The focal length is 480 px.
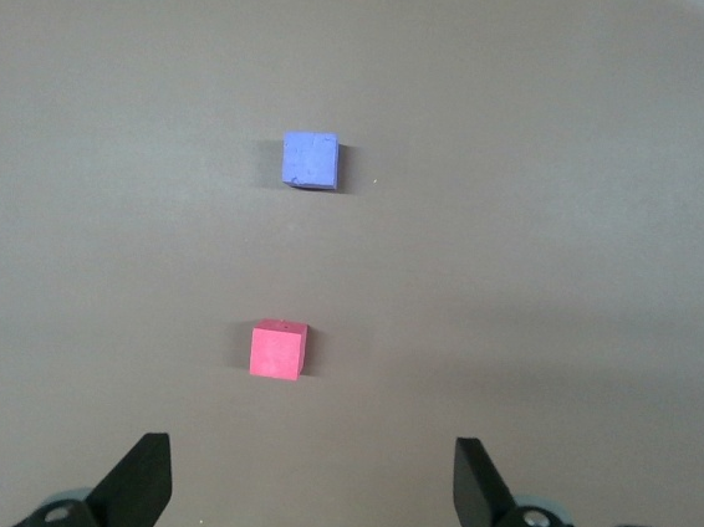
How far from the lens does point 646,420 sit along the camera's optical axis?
63.9cm

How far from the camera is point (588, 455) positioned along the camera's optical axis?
0.64 m

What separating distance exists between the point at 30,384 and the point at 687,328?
0.89 metres

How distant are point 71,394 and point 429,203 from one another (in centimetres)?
55.8

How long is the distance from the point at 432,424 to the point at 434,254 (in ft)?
0.76

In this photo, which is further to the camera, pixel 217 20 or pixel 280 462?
pixel 280 462

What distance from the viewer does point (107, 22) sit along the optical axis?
0.62m

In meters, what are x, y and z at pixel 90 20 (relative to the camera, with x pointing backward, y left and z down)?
(-0.620, 0.336, -0.312)

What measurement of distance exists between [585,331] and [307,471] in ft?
1.38

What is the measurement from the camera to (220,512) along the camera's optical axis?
0.66 m

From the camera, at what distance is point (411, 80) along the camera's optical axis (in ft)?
2.02

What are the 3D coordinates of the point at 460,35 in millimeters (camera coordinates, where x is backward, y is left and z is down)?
(-611, -135, -284)

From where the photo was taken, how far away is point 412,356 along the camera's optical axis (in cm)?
64.0

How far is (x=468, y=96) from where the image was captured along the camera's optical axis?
615 mm

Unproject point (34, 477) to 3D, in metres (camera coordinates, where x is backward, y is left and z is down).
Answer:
(-0.666, 0.456, 0.308)

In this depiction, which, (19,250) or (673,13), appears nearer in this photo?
(673,13)

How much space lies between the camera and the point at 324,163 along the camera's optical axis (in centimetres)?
56.8

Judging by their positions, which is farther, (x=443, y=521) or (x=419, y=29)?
(x=443, y=521)

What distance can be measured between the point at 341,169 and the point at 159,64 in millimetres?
270

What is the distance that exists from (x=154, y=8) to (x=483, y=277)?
544mm

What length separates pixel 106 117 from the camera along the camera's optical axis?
24.71 inches
